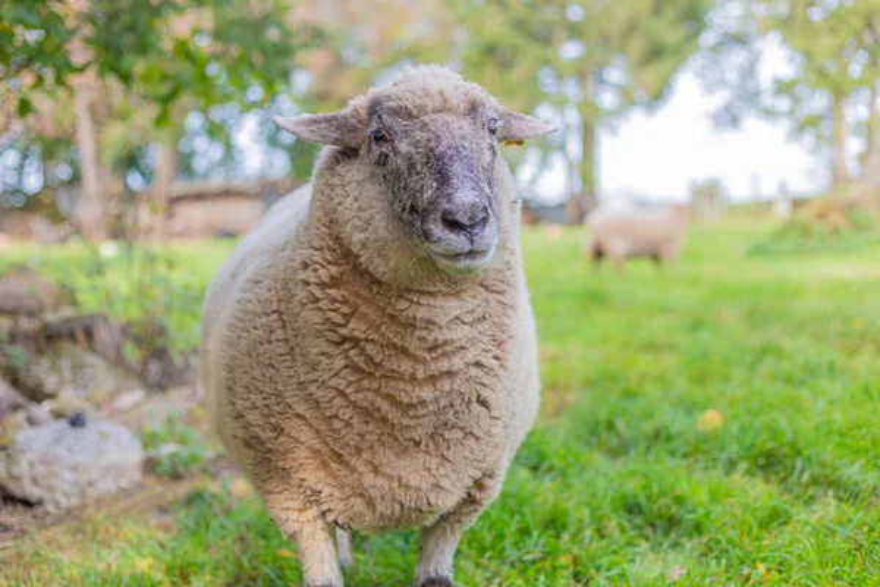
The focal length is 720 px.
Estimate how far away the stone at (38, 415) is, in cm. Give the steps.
Edges: (26, 418), (54, 418)
True size ≈ 14.3 cm
Size in the image = 54 - 26 = 28 px
Depth = focal length · true size / size in the image = 720 · 14.3 / 28 = 367.7 cm
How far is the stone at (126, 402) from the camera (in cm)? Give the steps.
Edges: (102, 413), (146, 390)
True size ≈ 29.1 cm
Size in the image = √((146 - 102)² + (413 - 390)²) = 50 px
Depth = focal length · true size / size in the image = 720 · 29.1 / 50 = 419.0 cm
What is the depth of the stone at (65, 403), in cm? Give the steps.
Edges: (44, 405), (91, 403)
True size ≈ 24.1 cm
Size in the image = √((91 - 44)² + (405 - 403)²) = 47 px
Depth = focal length · true size / size in the image = 720 · 24.1 / 47 = 369.2 cm
